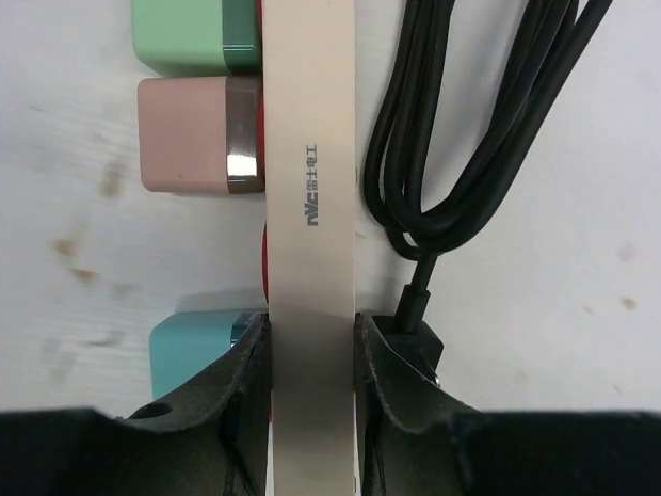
Could you estimate how far the black moulded plug at pixel 415,324 is from the camera? Answer in a sentence. -> I'd estimate 17.5 centimeters.
Estimate how far from the lens the pink block-shaped plug at pixel 191,136 is. Tell me briefly. -> Around 14.8 centimeters.
Which is closer to the camera if you compare the long white plastic power strip at pixel 310,152 and the point at 255,449? Answer in a sentence. -> The point at 255,449 is nearer.
What's the distance from my viewpoint to the light-blue block-shaped plug at pixel 196,349? Answer in a sentence. -> It's roughly 15.5 centimeters from the lens.
is the mint-green block-shaped plug at pixel 191,29 nearer to camera compared to the point at 433,405 -> no
